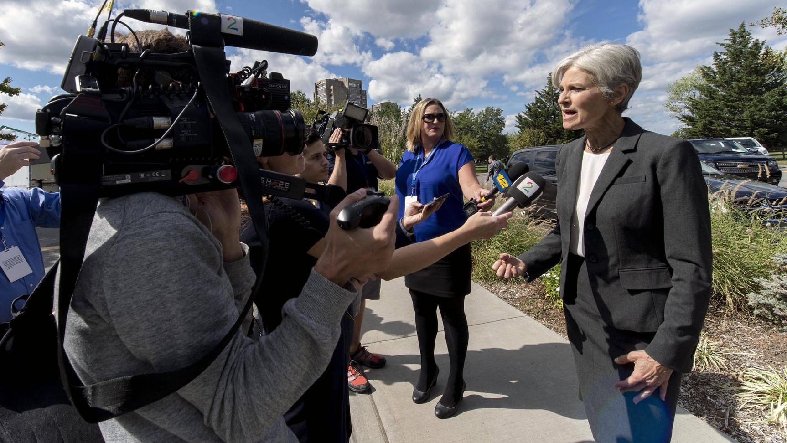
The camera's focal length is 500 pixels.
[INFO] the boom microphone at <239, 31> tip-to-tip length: 13.5 inches
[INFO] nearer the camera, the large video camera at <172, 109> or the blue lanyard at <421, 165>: the large video camera
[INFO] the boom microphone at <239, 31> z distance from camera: 32.9 inches
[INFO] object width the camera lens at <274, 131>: 3.0 inches
